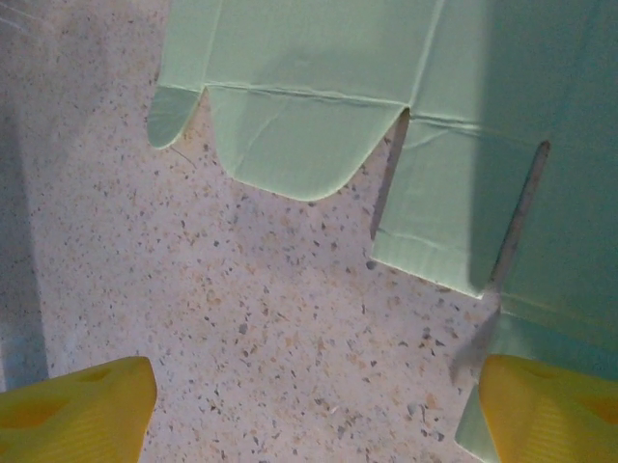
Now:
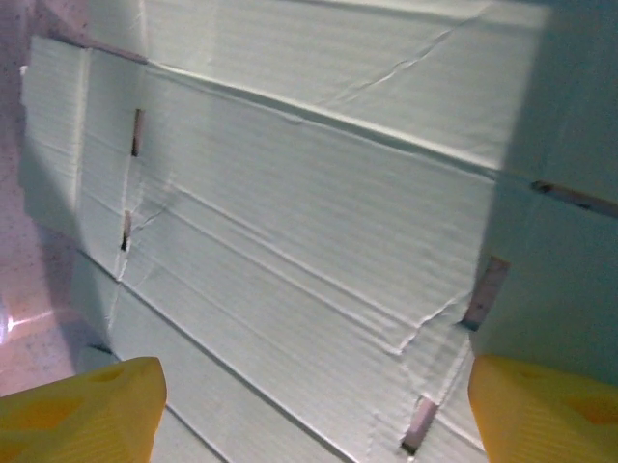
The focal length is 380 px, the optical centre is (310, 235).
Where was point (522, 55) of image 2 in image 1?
out of view
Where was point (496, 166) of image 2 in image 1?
out of view
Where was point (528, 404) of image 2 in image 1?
on the gripper
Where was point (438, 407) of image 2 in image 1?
out of view
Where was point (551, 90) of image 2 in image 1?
out of view
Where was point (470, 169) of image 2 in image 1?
out of view
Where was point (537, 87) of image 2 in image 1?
out of view
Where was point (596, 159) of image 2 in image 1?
out of view
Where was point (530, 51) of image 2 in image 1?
out of view
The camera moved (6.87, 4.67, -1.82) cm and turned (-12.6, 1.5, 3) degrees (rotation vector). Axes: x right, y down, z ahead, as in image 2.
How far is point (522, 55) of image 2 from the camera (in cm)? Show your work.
In image 1: out of view, so can't triangulate
Depth ≈ 8.2 cm
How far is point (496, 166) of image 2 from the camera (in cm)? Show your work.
In image 1: out of view, so can't triangulate
Depth ≈ 8.8 cm
